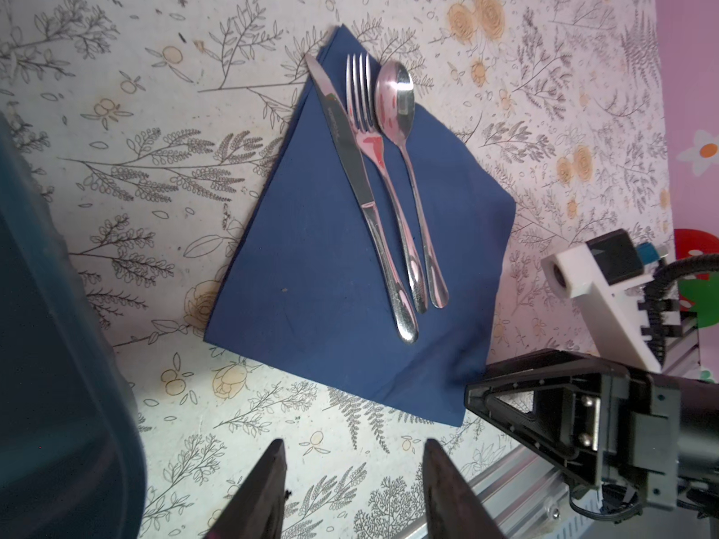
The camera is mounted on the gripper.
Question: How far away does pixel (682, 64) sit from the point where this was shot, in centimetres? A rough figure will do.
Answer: The depth is 48 centimetres.

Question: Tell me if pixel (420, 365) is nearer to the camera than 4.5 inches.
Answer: No

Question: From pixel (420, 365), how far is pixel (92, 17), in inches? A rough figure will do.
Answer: Roughly 10 inches in a straight line.

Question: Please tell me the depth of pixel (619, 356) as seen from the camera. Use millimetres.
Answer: Estimated at 202 millimetres.

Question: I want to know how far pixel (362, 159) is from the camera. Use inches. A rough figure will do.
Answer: I'd say 8 inches.

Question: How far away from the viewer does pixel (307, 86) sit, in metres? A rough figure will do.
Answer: Somewhere near 0.19 metres.

